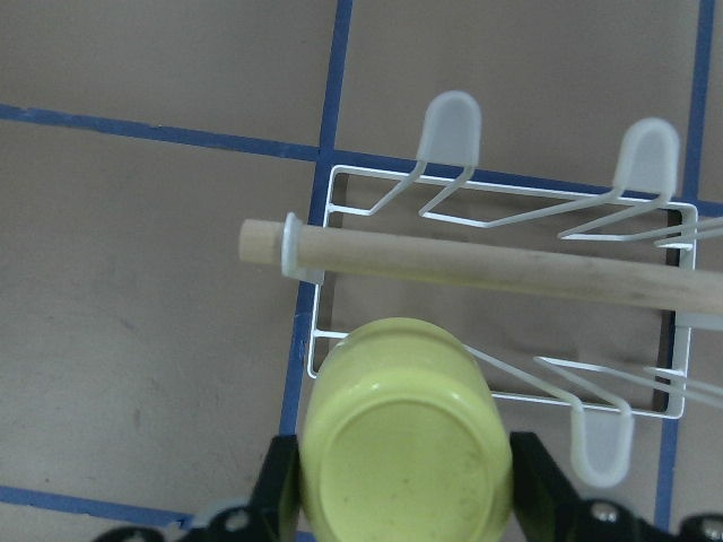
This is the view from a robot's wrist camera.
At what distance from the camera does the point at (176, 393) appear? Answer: About 326 millimetres.
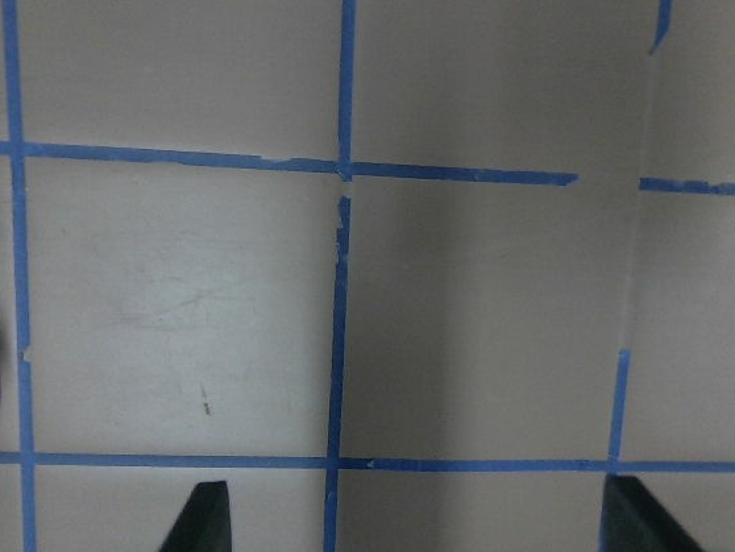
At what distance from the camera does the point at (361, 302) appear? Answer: About 488 millimetres.
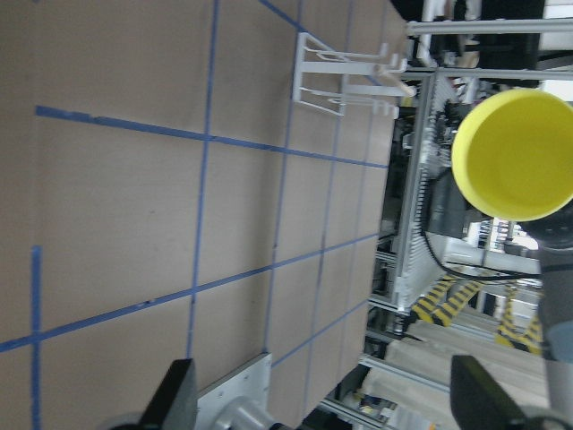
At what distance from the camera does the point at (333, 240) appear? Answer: About 1133 millimetres.
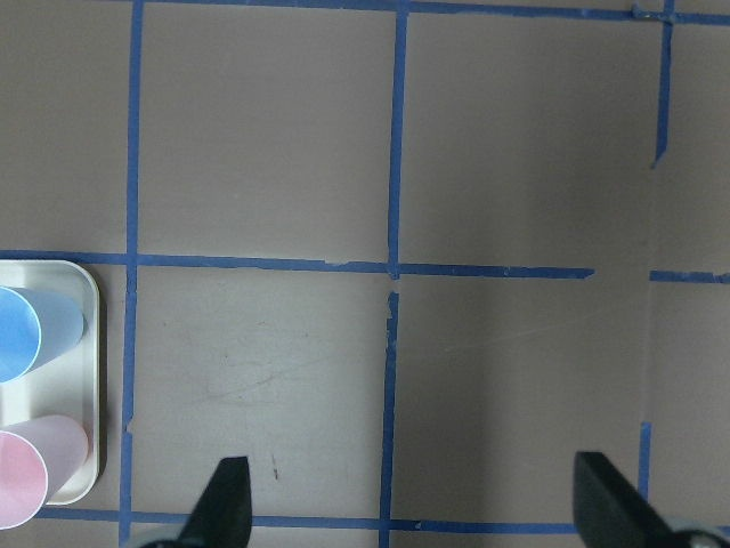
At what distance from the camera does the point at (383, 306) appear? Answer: About 491 millimetres.
